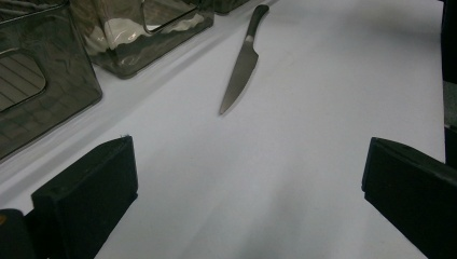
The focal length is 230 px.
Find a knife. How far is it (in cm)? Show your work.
Position in the image: (248, 56)
Endpoints: (237, 57), (255, 63)
Span in the image = √((255 − 237)² + (63 − 57)²) = 19 px
Real span ≈ 2.1 cm
Depth = focal length × real span / span in the image = 230 × 2.1 / 19 = 25.4 cm
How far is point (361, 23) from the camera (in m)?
0.342
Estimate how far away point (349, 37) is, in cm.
31.1
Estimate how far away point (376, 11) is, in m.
0.376
